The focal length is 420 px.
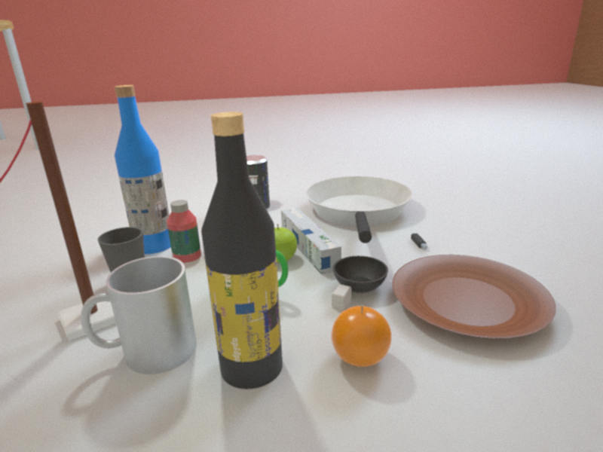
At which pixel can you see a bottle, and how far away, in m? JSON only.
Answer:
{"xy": [183, 232], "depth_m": 0.743}

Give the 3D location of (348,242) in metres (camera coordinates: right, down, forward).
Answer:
(0.091, 0.033, 0.820)

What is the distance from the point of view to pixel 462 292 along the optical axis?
0.64 metres

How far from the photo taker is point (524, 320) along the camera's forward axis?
0.56 meters

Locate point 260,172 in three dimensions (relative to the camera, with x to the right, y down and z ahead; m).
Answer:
(-0.092, -0.120, 0.943)

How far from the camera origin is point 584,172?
3.879 ft

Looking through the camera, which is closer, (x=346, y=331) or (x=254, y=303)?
(x=254, y=303)

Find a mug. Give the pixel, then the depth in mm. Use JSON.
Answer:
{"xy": [148, 314], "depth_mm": 475}

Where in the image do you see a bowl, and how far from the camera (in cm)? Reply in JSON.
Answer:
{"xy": [360, 273], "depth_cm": 69.7}

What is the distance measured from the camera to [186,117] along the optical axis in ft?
7.49

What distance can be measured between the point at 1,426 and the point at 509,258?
0.76 metres

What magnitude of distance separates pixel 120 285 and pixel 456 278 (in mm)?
499

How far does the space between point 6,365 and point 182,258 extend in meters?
0.30

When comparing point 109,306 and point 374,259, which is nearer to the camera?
point 109,306

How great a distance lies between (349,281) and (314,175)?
0.66 m

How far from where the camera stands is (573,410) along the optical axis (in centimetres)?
44.1

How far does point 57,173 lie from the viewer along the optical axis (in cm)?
52.1

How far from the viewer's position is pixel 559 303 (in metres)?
0.61

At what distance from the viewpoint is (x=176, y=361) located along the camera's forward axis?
51.5 centimetres

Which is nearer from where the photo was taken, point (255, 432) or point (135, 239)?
point (255, 432)
